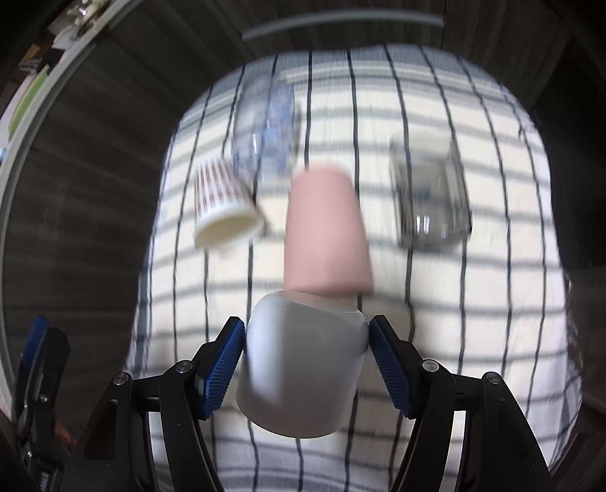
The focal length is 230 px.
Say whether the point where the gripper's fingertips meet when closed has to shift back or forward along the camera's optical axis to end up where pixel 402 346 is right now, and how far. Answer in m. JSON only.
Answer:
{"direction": "back", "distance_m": 0.038}

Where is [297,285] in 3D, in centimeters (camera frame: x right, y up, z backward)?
(-0.7, -1.8, -16.6)

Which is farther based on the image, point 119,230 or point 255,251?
point 119,230

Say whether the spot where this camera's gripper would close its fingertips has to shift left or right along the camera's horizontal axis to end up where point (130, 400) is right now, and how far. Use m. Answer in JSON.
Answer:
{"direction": "left", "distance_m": 0.063}

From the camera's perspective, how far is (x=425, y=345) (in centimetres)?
19.6

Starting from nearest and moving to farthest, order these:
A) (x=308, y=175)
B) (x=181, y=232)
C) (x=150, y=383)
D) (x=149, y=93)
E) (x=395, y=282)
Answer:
(x=150, y=383) → (x=308, y=175) → (x=395, y=282) → (x=181, y=232) → (x=149, y=93)

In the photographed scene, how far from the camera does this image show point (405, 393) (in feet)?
0.229

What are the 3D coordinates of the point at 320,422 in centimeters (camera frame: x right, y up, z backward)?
(0.7, -8.1, -9.6)

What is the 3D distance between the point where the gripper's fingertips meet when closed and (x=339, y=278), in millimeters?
44

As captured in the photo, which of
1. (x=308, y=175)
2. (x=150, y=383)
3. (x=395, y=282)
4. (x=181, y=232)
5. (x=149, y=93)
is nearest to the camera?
(x=150, y=383)

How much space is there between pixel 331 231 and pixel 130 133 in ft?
2.707

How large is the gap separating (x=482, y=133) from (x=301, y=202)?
25.0cm

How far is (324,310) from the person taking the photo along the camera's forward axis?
0.106m

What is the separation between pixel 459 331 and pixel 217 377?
8.53 inches

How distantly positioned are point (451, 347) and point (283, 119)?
29.3 cm

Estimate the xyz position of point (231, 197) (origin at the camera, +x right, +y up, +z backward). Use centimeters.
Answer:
(-7.1, 5.9, -20.4)

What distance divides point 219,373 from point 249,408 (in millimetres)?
34

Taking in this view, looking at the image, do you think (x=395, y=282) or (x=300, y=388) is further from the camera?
(x=395, y=282)

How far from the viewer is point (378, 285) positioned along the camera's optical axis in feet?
0.711

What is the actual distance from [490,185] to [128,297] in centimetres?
93.8

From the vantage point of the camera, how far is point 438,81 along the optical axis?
8.44 inches

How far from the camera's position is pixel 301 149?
0.840 ft

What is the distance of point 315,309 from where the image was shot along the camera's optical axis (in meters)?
0.105

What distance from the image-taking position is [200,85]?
0.649 meters

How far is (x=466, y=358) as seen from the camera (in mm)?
181

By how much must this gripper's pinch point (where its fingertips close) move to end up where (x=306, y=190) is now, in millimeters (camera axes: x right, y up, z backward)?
(-2, 94, -54)

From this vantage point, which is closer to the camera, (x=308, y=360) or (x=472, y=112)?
(x=308, y=360)
